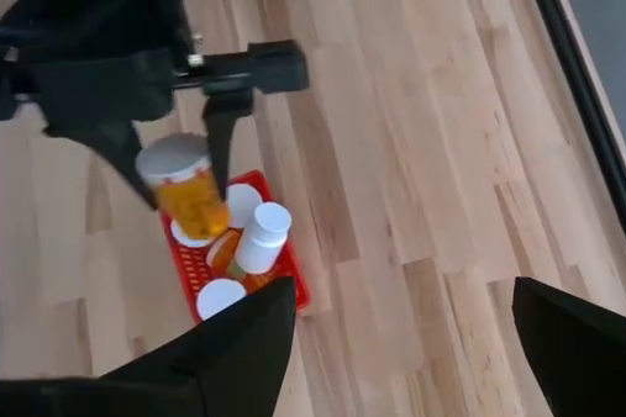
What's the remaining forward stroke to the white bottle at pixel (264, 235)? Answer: Something like 24.9 centimeters.
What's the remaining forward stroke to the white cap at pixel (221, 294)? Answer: Something like 23.8 centimeters.
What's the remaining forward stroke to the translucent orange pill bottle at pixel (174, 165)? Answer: Something like 15.1 centimeters.
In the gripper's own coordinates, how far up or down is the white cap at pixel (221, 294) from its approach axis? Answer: Move 14.3 centimeters down.
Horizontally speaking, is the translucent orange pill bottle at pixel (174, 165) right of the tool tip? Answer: Nope.
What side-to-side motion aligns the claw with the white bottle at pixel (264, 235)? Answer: Just about 11.0 centimeters left.
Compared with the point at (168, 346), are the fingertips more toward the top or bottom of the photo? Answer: The fingertips are nearer the top of the photo than the point at (168, 346).
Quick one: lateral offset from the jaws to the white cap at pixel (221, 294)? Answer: 15.4 centimeters left or so.
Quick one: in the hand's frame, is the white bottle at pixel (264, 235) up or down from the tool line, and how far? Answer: Move the gripper 8.6 centimeters down.
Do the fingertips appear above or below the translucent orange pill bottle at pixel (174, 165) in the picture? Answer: The fingertips appear below the translucent orange pill bottle at pixel (174, 165) in the picture.
